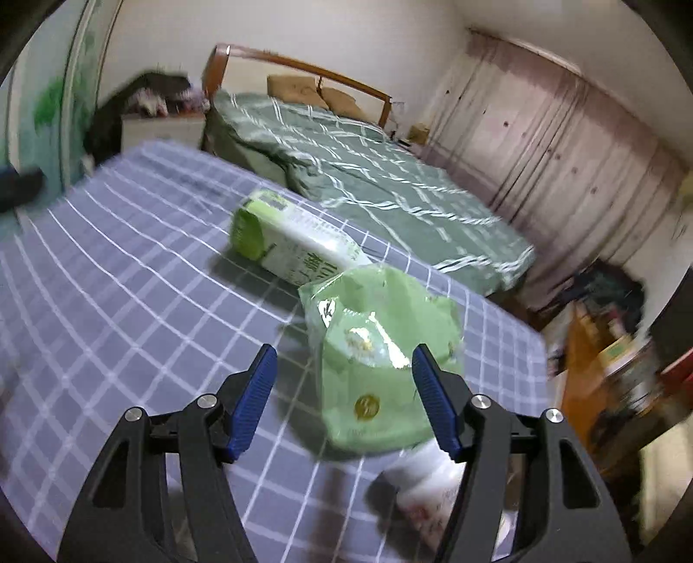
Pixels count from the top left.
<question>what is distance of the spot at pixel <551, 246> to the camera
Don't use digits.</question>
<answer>Two hundred four centimetres.</answer>
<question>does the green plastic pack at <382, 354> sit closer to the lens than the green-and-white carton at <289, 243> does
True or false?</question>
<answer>True.</answer>
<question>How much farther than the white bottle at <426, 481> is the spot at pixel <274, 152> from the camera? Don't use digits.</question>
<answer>Eighty-six centimetres.</answer>
